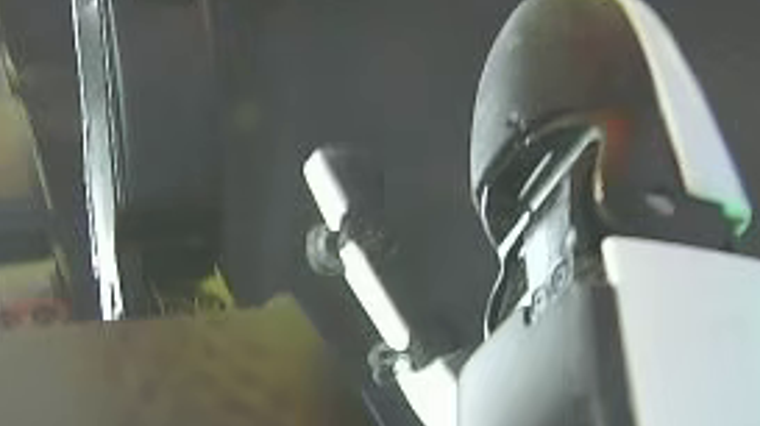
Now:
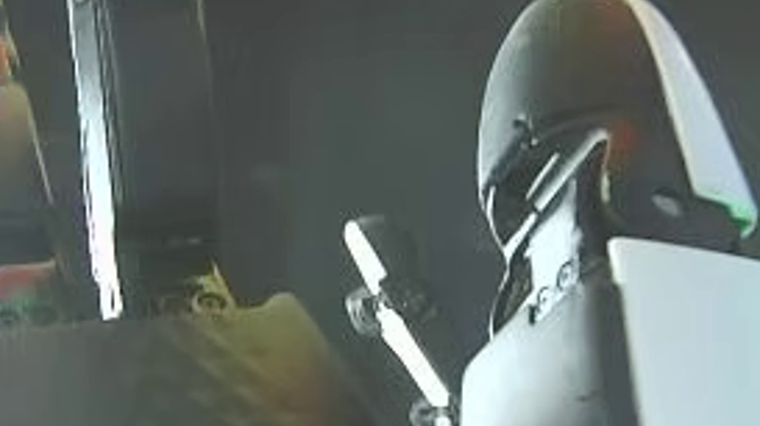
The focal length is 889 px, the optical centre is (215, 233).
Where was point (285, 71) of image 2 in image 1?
[265, 4]
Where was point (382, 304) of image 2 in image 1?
[344, 240]
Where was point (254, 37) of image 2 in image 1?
out of view
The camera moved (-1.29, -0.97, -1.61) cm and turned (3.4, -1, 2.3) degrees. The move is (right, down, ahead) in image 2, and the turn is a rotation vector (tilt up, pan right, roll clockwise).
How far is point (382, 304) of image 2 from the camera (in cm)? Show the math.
Match in image 1: (344, 240)
Lens distortion: small
Without the rotation = (344, 240) rotated by (-3.4, 1, -2.3) degrees = (361, 287)
Disparity in x = 361 - 382 = -21 px
Pixels from centre = 361 - 215 = 146 px
Depth = (focal length * move right - pixels from centre * move ahead) / disparity = (889 * (-1.29) - 146 * (-1.61)) / (-21) = (-1146.81 - (-235.06)) / (-21) = -911.75 / (-21) = 43.4 cm
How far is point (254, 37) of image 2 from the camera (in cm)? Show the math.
Match in image 1: out of view, so can't triangulate
Estimated depth ~ 79.3 cm
